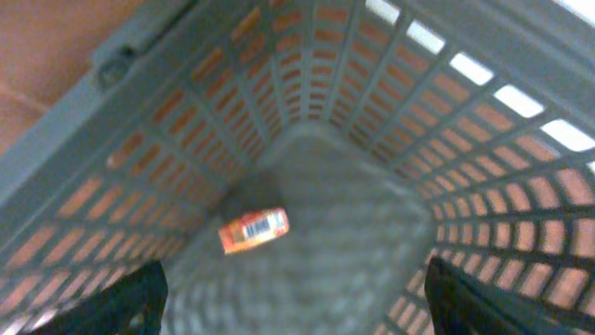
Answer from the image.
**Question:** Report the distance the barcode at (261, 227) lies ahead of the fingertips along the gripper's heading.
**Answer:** About 7.5 inches.

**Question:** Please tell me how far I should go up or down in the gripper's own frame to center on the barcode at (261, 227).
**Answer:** 5.0 inches down.

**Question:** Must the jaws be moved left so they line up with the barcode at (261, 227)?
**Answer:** yes

